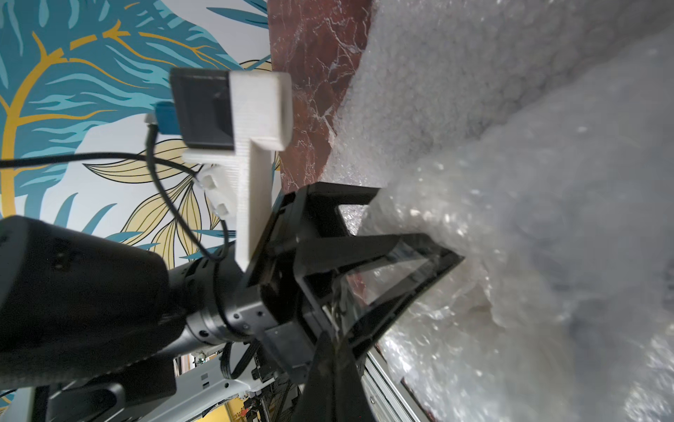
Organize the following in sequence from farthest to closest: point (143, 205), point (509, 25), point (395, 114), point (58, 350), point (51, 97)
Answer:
point (143, 205) > point (51, 97) > point (395, 114) > point (509, 25) > point (58, 350)

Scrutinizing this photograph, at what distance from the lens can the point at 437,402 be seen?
0.340 feet

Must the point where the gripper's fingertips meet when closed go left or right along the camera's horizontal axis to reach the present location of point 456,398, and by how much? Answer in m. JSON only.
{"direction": "right", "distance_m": 0.048}

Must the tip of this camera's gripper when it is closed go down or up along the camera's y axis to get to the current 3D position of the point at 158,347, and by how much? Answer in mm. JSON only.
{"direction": "down", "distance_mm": 20}

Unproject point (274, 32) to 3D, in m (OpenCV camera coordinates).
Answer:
(-0.097, -0.280, 0.406)

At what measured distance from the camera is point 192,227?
0.556 metres

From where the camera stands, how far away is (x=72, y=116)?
1.267 ft

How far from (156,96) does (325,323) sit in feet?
1.691

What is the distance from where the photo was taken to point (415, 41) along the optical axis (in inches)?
7.30

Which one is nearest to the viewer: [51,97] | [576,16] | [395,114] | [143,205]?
[576,16]

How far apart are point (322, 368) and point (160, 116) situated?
0.395 ft

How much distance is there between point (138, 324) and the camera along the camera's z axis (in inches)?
4.54

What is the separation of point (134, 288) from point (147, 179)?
46.2 cm

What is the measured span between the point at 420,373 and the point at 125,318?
0.466 ft

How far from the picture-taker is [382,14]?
0.207 meters

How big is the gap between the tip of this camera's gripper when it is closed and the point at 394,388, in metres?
0.299

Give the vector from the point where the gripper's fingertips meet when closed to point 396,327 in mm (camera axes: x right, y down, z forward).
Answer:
(35, 10, 32)

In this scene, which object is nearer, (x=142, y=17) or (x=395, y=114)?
(x=395, y=114)

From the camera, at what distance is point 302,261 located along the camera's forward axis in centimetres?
10.2

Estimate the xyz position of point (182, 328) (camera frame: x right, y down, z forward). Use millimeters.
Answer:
(-87, 66, 139)

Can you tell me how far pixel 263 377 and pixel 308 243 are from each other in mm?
330

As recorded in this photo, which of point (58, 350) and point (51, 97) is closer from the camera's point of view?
point (58, 350)

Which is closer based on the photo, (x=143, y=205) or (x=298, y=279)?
(x=298, y=279)

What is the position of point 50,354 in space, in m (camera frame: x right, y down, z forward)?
(-0.107, 0.052, 0.090)

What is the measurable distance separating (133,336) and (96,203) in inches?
19.09

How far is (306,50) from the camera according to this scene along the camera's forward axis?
1.076 feet

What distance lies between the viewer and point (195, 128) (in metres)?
0.102
